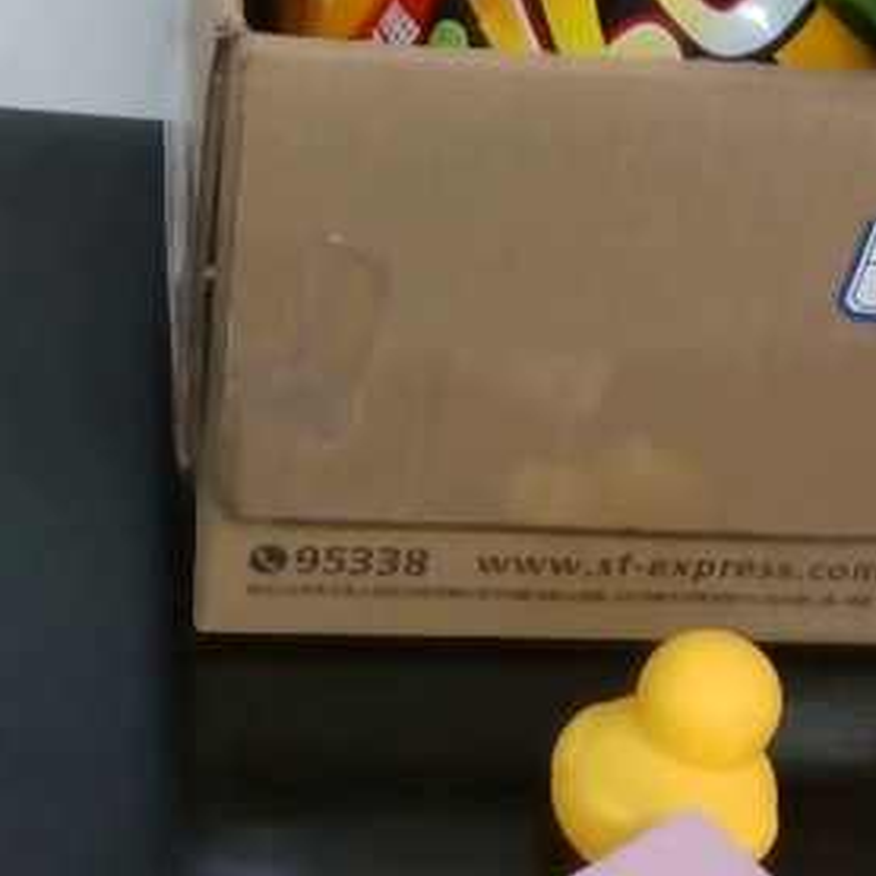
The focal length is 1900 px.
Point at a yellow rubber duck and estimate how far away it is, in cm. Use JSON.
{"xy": [668, 751], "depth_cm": 39.5}
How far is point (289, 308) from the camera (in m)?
0.378
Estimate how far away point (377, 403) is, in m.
0.397
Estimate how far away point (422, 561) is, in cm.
43.1
